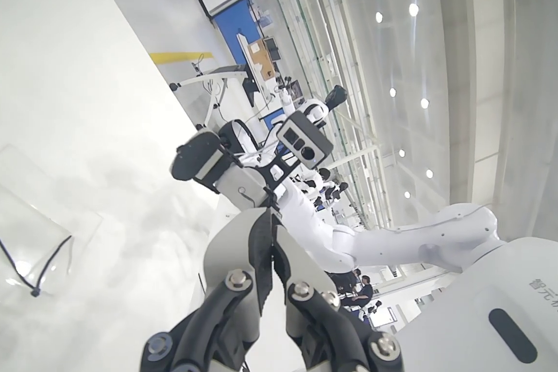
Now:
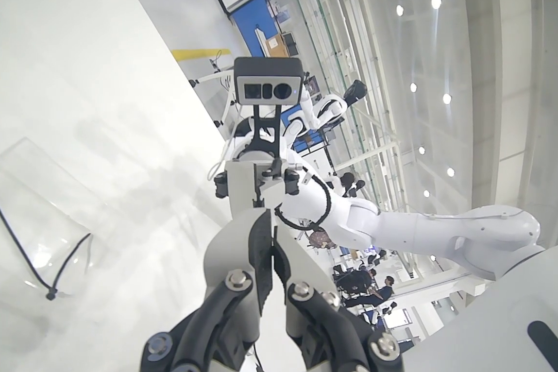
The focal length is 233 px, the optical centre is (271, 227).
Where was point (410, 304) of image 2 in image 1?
[394, 302]
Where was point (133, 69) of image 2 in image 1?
[113, 76]
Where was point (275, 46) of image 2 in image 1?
[257, 51]
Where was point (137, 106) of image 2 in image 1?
[117, 112]
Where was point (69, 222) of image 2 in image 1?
[51, 224]
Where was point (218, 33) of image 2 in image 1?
[201, 36]
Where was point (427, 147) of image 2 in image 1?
[406, 150]
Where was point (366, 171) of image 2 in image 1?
[349, 174]
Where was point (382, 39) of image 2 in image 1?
[362, 45]
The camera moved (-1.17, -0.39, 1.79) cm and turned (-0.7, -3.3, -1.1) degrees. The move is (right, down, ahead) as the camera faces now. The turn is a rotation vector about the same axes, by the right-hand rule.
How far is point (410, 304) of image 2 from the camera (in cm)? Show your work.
Same point in image 1: (394, 302)
Lens distortion: small
With the camera's turn undone = (394, 302) rotated by (0.7, 3.3, 1.1) degrees = (410, 304)
Disparity in x = 410 - 410 = 0 px, too small to triangulate
Depth ≈ 486.8 cm
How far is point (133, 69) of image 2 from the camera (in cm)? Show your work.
Same point in image 1: (113, 76)
Lens distortion: too large to triangulate
Depth ≈ 37.4 cm
